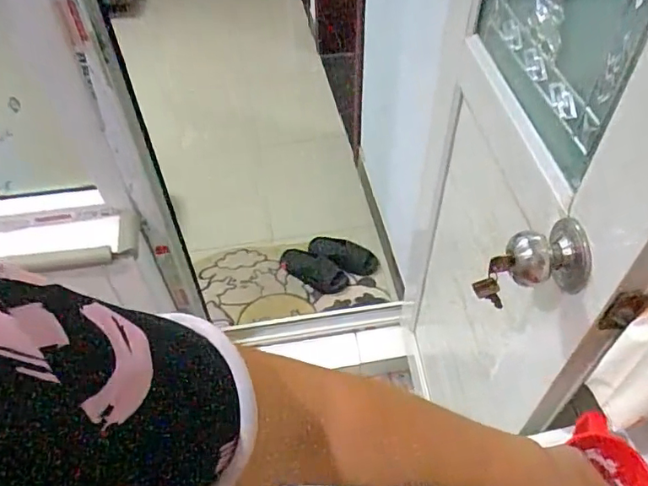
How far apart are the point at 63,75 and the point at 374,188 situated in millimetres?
969

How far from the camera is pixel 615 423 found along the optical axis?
0.437 meters

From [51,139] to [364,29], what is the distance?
625mm

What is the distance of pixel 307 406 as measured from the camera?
0.316m

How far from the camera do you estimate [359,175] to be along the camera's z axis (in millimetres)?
1650

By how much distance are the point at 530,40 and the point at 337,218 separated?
3.926 feet

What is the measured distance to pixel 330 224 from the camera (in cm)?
173.4

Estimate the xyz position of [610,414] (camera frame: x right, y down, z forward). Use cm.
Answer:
(25.1, 15.0, 43.8)

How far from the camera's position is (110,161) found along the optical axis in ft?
2.988

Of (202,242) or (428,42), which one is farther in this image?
(202,242)

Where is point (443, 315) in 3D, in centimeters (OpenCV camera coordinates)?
(31.7, 19.4, 135.2)

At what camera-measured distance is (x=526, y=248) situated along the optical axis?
0.475m

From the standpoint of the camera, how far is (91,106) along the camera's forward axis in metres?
0.855

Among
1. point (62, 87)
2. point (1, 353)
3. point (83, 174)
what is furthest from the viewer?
point (83, 174)

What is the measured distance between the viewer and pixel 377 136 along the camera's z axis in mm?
1417

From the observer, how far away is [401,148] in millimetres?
1385

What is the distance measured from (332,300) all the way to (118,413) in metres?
1.466

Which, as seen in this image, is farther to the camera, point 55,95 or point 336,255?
point 336,255

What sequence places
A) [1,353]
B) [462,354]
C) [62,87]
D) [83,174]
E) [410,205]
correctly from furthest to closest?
[410,205] → [462,354] → [83,174] → [62,87] → [1,353]

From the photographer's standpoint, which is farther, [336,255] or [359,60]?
[336,255]

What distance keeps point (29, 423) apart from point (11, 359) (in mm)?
25

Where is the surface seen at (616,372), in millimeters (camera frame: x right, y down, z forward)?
(250, 111, 428)

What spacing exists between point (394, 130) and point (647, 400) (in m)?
1.033
